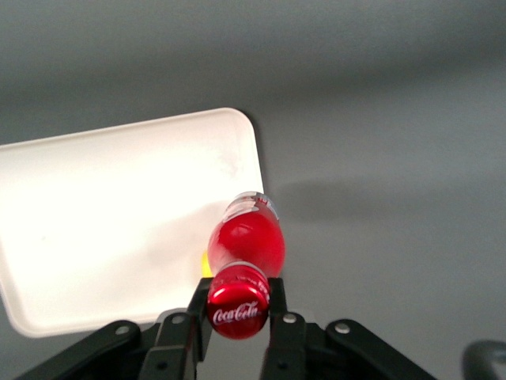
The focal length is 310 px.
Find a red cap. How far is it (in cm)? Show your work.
Pixel: (238, 297)
Edge pixels: (235, 338), (240, 262)
Size in the image = √((240 - 235)² + (338 - 262)²) = 76 px
True size ≈ 3.1 cm
Distance = focal length · true size / size in the image = 310 · 3.1 / 76 = 12.6 cm
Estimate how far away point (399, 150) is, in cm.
38.1
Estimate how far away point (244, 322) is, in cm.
12.5
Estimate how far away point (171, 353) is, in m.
0.084
